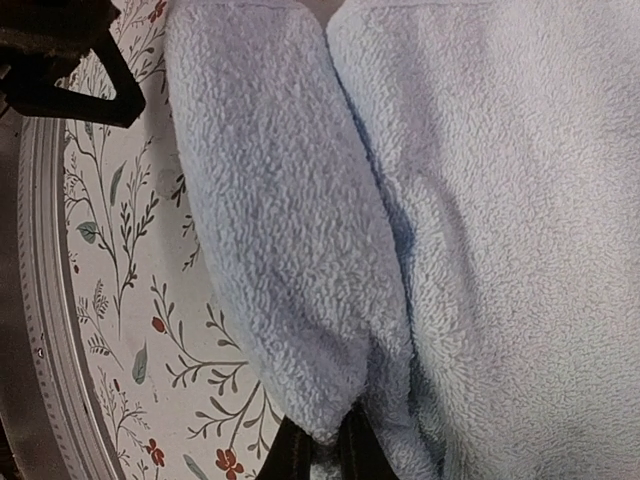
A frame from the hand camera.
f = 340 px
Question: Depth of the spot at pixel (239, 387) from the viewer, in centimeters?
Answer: about 13.2 centimeters

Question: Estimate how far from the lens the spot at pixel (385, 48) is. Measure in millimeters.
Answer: about 96 millimeters

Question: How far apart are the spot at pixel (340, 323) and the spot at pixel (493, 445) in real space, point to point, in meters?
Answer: about 0.067 meters

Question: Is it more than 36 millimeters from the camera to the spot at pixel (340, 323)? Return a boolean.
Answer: true

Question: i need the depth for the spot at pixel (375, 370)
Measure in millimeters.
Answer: about 91 millimeters

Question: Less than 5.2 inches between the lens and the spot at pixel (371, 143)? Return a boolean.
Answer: true

